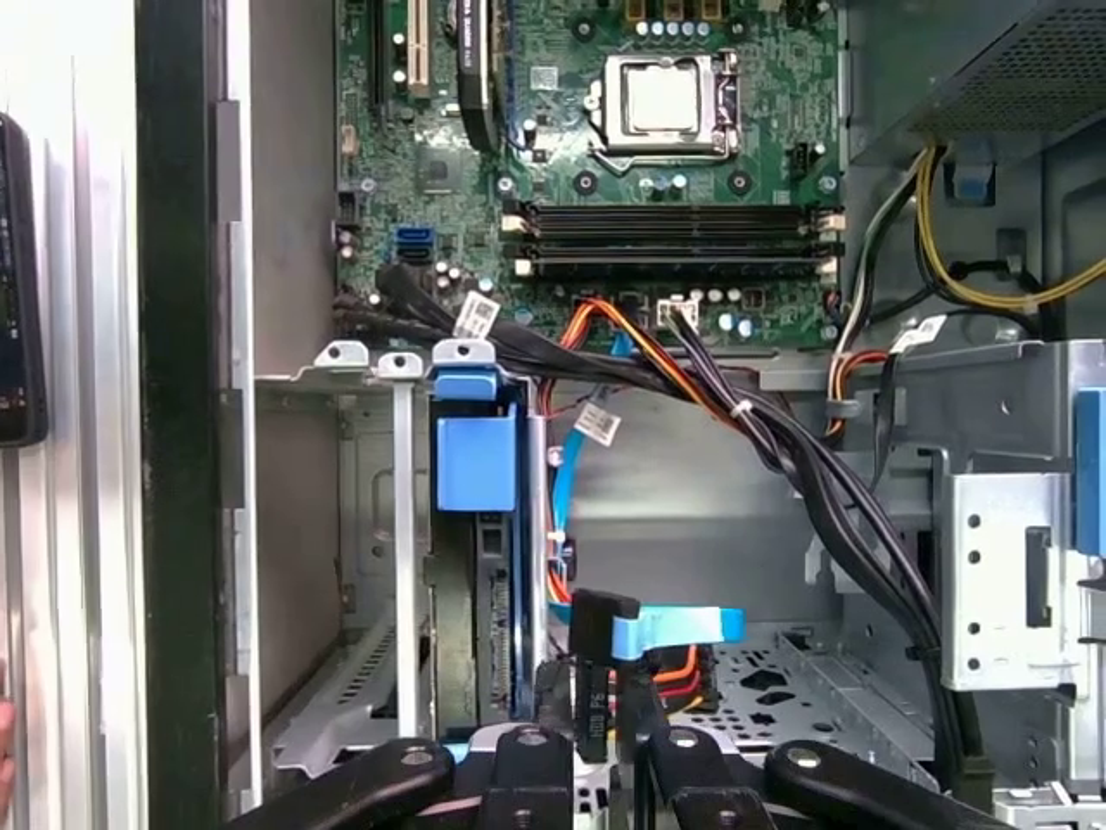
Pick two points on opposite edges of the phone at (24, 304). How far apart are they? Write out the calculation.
Physical size ~ 15.7 cm
Endpoints: (24, 134), (24, 445)
Size in the image = 445 - 134 = 311 px
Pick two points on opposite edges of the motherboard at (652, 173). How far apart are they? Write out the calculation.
Physical size ~ 24.4 cm
Endpoints: (339, 173), (839, 173)
Size in the image = 839 - 339 = 500 px
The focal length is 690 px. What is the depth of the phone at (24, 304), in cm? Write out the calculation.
Distance from the camera = focal length * physical size / size in the image = 690 * 15.7 / 311 = 34.8 cm
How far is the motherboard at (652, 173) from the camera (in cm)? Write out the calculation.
Distance from the camera = focal length * physical size / size in the image = 690 * 24.4 / 500 = 33.7 cm
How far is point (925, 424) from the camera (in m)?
0.261
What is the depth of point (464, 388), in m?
0.187
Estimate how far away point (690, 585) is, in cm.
35.2
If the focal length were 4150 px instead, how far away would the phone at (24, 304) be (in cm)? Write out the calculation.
Distance from the camera = focal length * physical size / size in the image = 4150 * 15.7 / 311 = 209.5 cm
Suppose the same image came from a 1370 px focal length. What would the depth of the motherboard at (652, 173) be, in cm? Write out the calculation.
Distance from the camera = focal length * physical size / size in the image = 1370 * 24.4 / 500 = 66.9 cm
